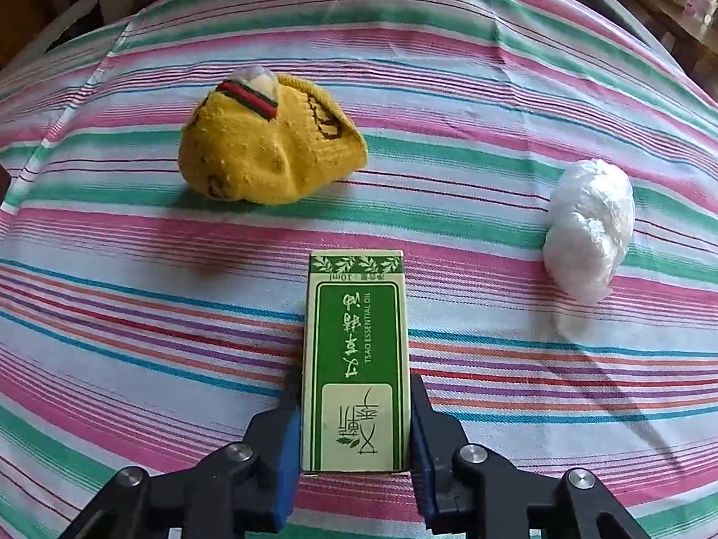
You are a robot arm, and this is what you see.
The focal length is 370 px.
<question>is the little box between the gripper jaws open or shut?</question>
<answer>it looks shut.</answer>
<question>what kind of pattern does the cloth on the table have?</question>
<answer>it has lots of colorful stripes in pink, green, blue and other colors.</answer>
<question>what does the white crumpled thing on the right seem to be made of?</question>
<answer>thin plastic</answer>
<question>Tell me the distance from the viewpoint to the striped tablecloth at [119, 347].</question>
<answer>About 13.3 cm</answer>
